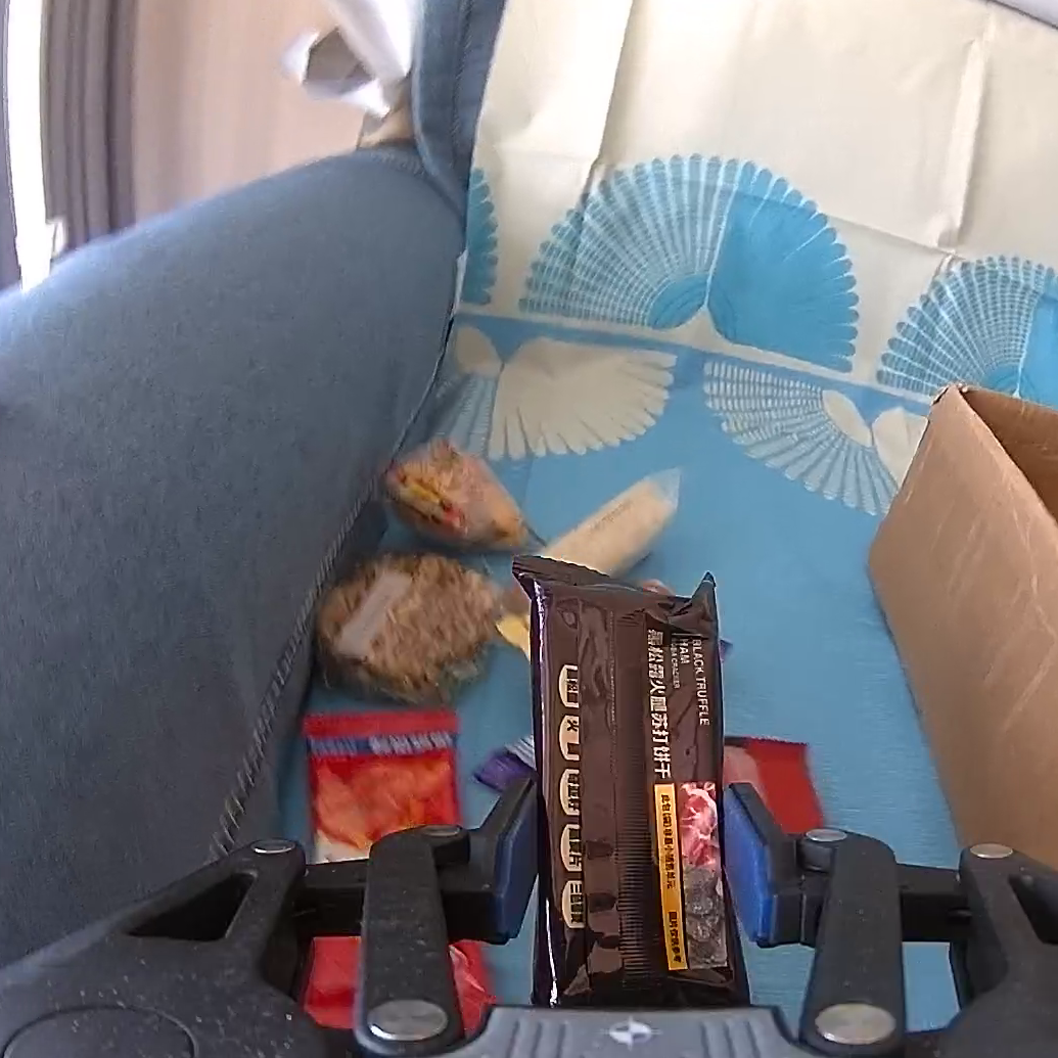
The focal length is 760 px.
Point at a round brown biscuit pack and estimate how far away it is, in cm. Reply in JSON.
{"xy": [404, 629], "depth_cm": 32.0}
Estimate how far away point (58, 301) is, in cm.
19.2
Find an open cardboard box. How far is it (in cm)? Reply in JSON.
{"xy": [997, 629], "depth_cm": 30.9}
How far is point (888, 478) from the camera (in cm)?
56.1
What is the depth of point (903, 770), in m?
0.34
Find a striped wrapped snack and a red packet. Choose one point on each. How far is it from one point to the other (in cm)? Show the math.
Striped wrapped snack: pixel (446, 496), depth ≈ 35.5 cm
Red packet: pixel (382, 781), depth ≈ 27.5 cm
Difference across the image ≈ 12.1 cm
Depth difference = 35.5 - 27.5 = 8.0 cm
Total distance = √(difference across the image² + depth difference²) = √(12.1² + 8.0²) = 14.5 cm
